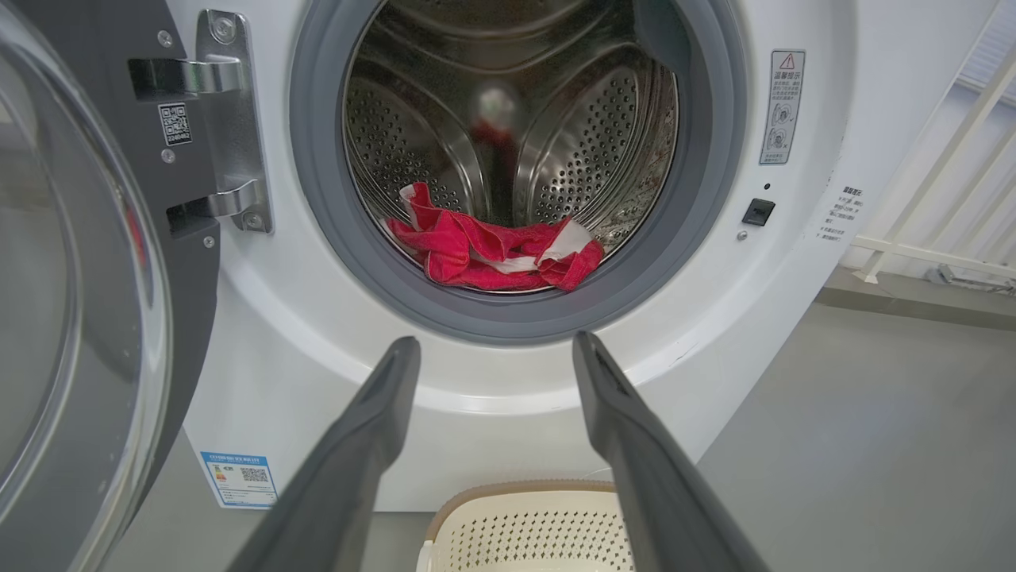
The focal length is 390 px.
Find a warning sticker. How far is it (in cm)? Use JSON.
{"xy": [788, 58], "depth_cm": 24.8}
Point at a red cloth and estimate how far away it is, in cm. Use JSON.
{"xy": [481, 255], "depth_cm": 38.5}
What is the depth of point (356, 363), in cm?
33.7
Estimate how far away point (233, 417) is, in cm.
33.7
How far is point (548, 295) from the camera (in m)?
0.376
